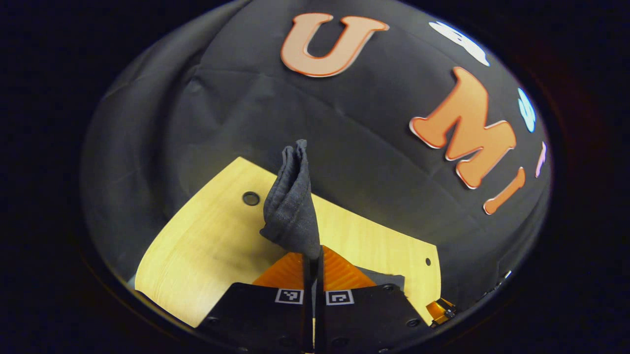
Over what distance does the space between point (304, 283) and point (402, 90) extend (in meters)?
0.462

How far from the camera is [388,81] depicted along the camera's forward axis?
29.5 centimetres

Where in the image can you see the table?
(211, 246)

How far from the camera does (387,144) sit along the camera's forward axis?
408 mm

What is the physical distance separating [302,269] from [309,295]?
0.117ft

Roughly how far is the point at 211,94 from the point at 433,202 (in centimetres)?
93.4

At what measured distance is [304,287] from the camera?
0.073m

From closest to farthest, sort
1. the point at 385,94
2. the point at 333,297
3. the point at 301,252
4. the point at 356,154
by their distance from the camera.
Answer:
the point at 333,297 < the point at 301,252 < the point at 385,94 < the point at 356,154

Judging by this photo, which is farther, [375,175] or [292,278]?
[375,175]

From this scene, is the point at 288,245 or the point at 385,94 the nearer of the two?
the point at 288,245

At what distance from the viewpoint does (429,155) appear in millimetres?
367

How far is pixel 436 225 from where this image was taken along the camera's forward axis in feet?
1.697

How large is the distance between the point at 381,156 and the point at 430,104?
23.5cm

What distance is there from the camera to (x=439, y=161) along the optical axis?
0.361 m

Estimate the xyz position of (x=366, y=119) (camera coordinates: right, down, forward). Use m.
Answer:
(0.143, -0.190, 0.386)

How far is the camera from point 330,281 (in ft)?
0.267

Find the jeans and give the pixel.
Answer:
(291, 206)

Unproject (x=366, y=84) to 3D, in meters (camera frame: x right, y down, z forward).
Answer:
(0.136, -0.280, 0.321)

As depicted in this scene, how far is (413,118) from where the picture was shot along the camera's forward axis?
330 millimetres
